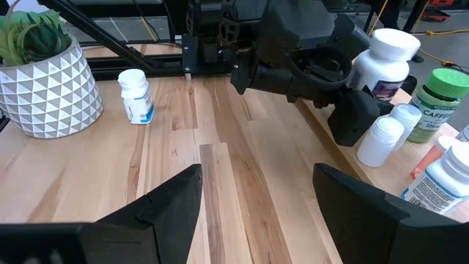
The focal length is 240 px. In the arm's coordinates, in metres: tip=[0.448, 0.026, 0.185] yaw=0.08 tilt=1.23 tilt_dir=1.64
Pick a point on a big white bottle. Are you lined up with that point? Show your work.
Big white bottle: at (381, 64)
Where the gripper would land if it went straight down: below the image
Gap right in the image ~ 0.163 m
Gap up in the image ~ 0.202 m
Image right, in the arm's axes = (cos(yaw), sin(yaw)) = (cos(0.08), sin(0.08)) = (0.997, 0.080)
Image up, in the arm's axes = (-sin(yaw), cos(yaw)) = (-0.080, 0.997)
Move = gap right * image right + gap up * image up = 0.163 * (0.997, 0.080) + 0.202 * (-0.080, 0.997) = (0.146, 0.214) m
New position = tip + move = (0.448, 0.026) + (0.146, 0.214) = (0.594, 0.240) m
Distance to move = sqrt(0.146**2 + 0.214**2) = 0.259 m
Lined up (within 0.02 m)? 0.259 >= 0.02, so no
